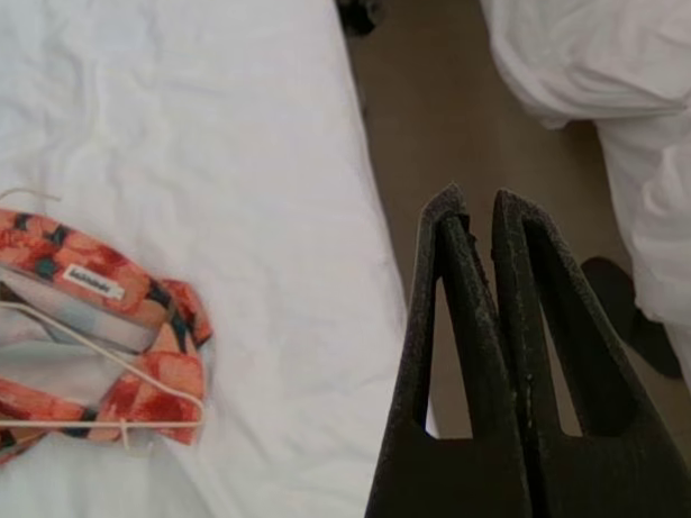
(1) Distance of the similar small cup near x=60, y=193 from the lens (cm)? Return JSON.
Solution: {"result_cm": null}
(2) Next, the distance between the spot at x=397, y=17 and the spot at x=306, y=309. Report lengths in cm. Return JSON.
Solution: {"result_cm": 110.1}
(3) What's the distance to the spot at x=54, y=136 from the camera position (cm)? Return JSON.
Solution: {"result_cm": 79.7}
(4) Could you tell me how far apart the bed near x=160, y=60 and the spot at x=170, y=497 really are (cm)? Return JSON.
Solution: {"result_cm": 48.1}
